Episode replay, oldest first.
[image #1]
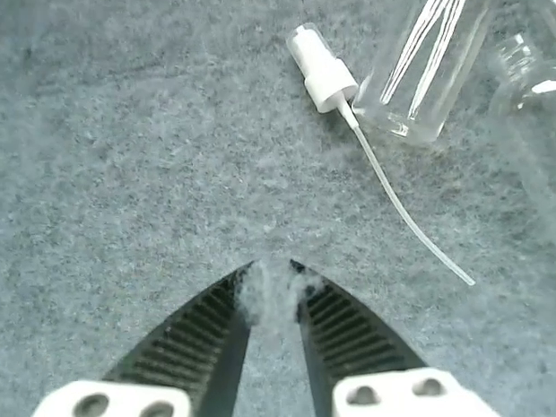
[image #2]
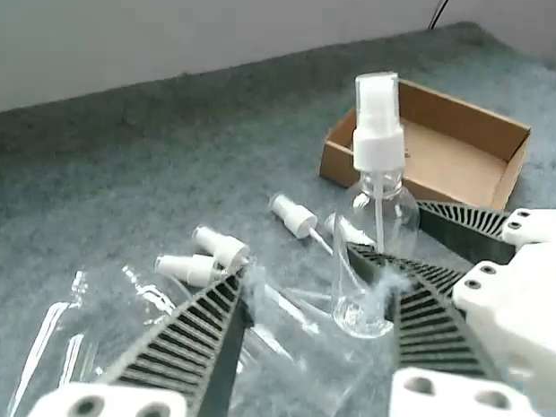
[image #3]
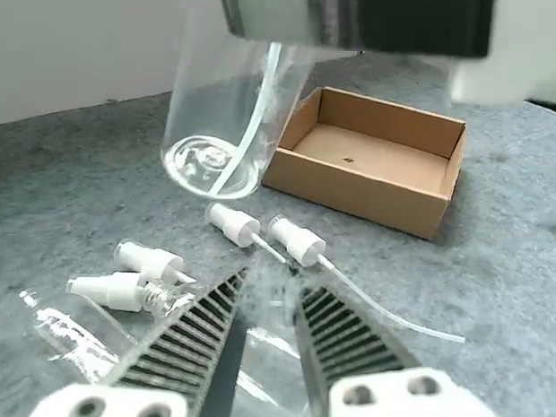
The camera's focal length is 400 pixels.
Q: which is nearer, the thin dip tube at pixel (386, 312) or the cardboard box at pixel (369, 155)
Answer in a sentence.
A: In the depth comparison of the thin dip tube at pixel (386, 312) and the cardboard box at pixel (369, 155), the closer one is the thin dip tube.
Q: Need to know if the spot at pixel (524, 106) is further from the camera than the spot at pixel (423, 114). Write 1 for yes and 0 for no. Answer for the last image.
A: 1
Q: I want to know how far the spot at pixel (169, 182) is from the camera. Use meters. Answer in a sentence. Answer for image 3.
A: Relative to the camera, the spot at pixel (169, 182) sits at a depth of 0.349 meters.
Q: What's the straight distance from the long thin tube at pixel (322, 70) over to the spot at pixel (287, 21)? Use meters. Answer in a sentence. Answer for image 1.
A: The actual distance between the long thin tube at pixel (322, 70) and the spot at pixel (287, 21) is close to 0.046 meters.
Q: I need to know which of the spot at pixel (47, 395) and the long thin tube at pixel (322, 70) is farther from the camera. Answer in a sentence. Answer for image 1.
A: Of the spot at pixel (47, 395) and the long thin tube at pixel (322, 70), the more distant from the viewpoint is the spot at pixel (47, 395).
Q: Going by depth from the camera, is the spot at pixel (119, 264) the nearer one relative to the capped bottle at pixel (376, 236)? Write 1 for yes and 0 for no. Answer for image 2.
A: 0
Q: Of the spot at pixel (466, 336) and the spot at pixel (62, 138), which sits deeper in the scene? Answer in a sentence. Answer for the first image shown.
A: Of the spot at pixel (466, 336) and the spot at pixel (62, 138), the one with the larger depth is the spot at pixel (62, 138).
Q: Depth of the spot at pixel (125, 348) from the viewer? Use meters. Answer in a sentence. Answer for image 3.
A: Looking through the camera, the spot at pixel (125, 348) is about 0.225 meters away.
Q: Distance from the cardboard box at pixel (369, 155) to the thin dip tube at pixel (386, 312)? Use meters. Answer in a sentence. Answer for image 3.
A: The cardboard box at pixel (369, 155) lies at a distance from the thin dip tube at pixel (386, 312) of about 0.206 meters.
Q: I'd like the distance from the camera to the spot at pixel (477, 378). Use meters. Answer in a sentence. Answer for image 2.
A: The distance from the camera to the spot at pixel (477, 378) is 0.079 meters.
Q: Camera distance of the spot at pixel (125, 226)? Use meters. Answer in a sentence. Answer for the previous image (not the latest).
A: In camera coordinates, the spot at pixel (125, 226) has a depth of 0.325 meters.
